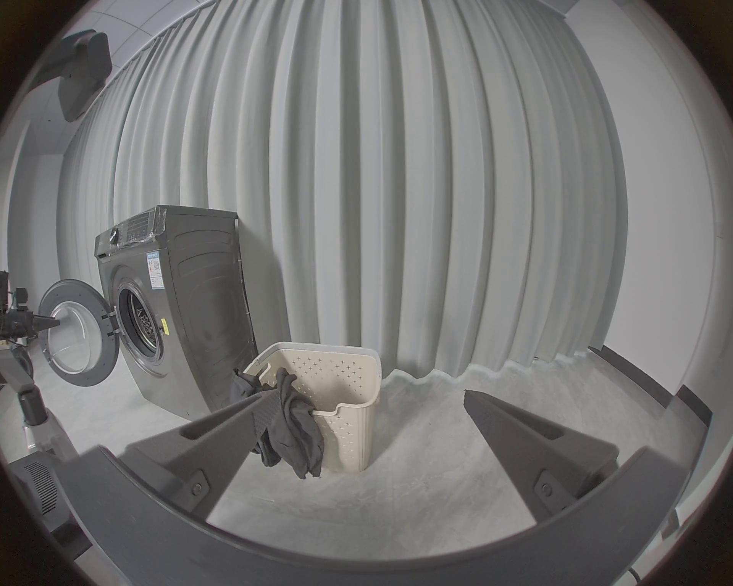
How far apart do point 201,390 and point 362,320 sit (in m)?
0.72

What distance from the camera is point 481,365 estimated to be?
1.00m

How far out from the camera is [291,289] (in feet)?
2.76

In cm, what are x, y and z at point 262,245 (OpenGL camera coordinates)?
(-48.2, 21.7, -83.0)

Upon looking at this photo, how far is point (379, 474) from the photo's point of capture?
1.663 feet

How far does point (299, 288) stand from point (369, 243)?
0.37 meters

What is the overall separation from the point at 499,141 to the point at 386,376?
1255 millimetres

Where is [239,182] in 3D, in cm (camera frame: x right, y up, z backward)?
(-55.8, 48.6, -70.2)

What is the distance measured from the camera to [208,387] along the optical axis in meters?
0.56

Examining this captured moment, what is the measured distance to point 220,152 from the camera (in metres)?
0.69

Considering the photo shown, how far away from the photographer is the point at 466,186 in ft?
2.34

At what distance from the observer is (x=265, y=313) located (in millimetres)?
904

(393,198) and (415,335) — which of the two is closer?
(393,198)

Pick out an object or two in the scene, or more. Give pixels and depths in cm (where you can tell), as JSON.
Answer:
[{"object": "cream laundry basket", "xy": [358, 404]}, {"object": "dark grey garment", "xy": [289, 432], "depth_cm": 37.5}, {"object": "grey washing machine", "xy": [191, 306], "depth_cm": 51.3}]

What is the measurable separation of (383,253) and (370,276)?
118mm

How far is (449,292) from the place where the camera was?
882 millimetres

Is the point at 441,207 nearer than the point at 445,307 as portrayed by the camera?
Yes

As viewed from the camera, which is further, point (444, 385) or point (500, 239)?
point (444, 385)
